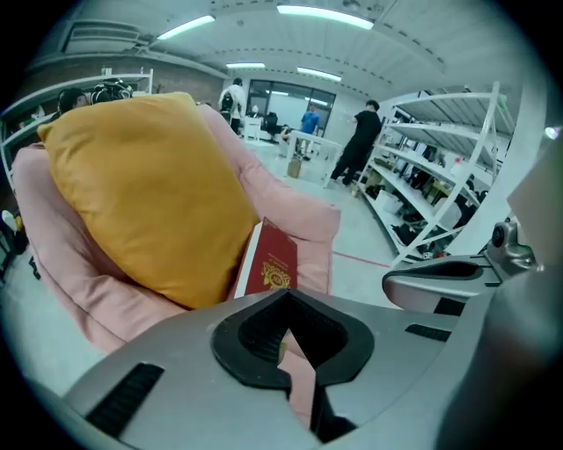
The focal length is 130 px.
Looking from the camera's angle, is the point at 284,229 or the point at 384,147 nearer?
the point at 284,229

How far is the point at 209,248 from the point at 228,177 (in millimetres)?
183

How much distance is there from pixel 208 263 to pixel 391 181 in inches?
82.72

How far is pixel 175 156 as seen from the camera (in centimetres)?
18.6

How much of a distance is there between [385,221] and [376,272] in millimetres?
743

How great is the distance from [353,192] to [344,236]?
50.48 inches

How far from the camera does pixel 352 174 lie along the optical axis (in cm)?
236.0

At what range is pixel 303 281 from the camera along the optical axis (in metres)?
0.399

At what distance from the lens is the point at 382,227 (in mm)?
1619

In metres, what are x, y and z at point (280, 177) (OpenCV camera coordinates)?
(-0.060, -0.771, 2.126)

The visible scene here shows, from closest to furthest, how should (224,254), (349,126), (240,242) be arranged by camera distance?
(224,254)
(240,242)
(349,126)

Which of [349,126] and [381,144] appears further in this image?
[349,126]

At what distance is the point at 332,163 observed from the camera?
1998mm

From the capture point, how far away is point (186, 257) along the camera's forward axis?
19.6cm

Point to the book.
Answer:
[274,264]

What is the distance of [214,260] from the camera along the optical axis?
24.7 cm

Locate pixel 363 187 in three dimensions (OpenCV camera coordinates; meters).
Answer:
(1.443, -0.667, 2.148)

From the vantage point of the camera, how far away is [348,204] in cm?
191.3
